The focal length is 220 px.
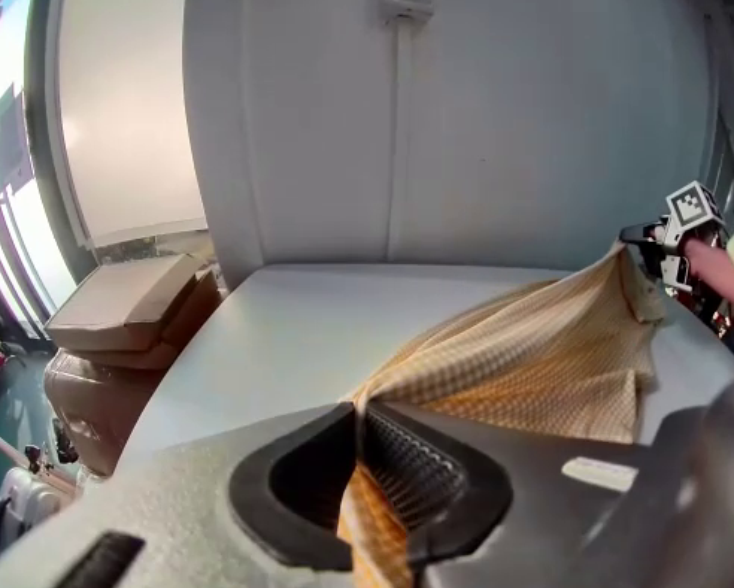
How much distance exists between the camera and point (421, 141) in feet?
1.186

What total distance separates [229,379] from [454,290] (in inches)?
14.00

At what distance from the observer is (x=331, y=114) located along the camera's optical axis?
317 millimetres

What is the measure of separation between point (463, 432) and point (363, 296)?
289 millimetres

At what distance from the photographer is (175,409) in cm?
17.3

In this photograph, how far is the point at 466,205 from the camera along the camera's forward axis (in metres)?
0.438

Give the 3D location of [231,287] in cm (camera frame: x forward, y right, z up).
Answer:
(43.4, -28.8, 1.5)

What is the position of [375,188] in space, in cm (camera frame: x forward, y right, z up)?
(40.0, 1.7, 19.8)

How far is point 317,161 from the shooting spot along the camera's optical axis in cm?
35.9

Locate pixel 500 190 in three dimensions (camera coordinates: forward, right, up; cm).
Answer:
(42.7, 29.0, 22.2)

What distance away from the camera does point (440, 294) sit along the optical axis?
362 millimetres

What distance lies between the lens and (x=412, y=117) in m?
0.337

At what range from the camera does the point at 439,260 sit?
50.0 cm

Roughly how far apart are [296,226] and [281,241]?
0.147 ft

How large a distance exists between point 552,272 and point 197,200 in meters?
1.043

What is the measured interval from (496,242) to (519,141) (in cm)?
23.1

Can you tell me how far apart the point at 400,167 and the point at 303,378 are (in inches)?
15.12

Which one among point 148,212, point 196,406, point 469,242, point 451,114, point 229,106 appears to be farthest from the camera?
point 148,212

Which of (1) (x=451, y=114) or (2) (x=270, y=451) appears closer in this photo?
(2) (x=270, y=451)

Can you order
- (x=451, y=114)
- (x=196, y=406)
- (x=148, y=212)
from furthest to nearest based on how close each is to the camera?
(x=148, y=212) > (x=451, y=114) > (x=196, y=406)

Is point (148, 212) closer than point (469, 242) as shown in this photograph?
No

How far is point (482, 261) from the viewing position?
515mm

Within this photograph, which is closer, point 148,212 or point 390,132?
point 390,132
